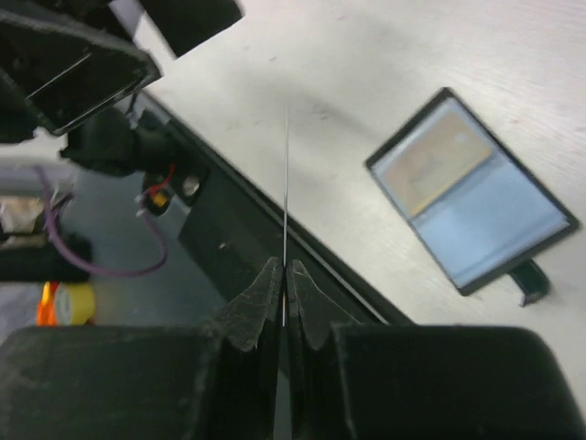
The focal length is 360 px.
Operator: I want the one farther from the camera, point [449, 179] or point [283, 368].
Robot: point [449, 179]
Operator: Say the depth of point [387, 374]. Measure in centimetres.
Robot: roughly 3.1 cm
Operator: How far is point [354, 54] from point [387, 374]? Measure in centimetres.
Robot: roughly 39.5 cm
Operator: what is distance of point [273, 297] to the camera
Measure in centimetres.
Robot: roughly 9.7 cm
Operator: what's the real distance point [283, 368] to point [89, 168]
Measure in centimetres.
Robot: roughly 45.5 cm
